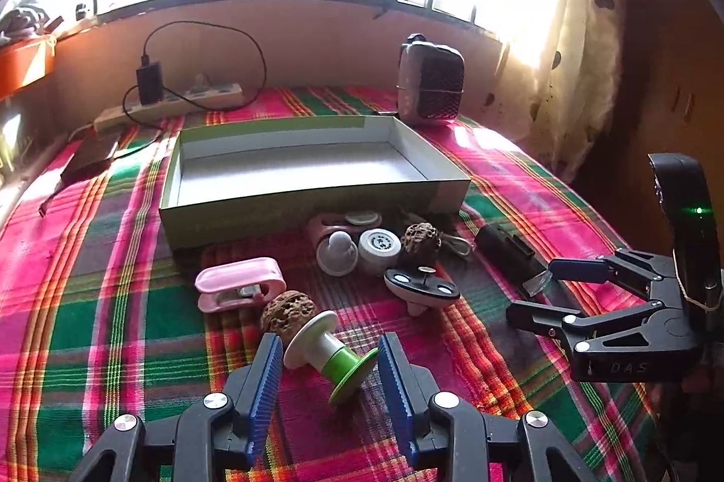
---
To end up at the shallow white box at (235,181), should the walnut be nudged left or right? Left
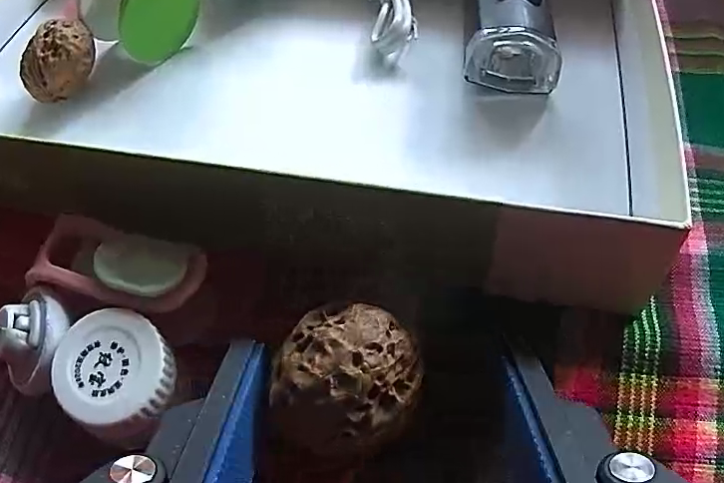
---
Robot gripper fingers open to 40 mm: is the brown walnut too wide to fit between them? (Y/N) N
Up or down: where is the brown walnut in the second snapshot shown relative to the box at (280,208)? Down
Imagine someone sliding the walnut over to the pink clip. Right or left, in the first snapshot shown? Left
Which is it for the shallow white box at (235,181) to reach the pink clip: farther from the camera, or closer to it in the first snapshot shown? Closer
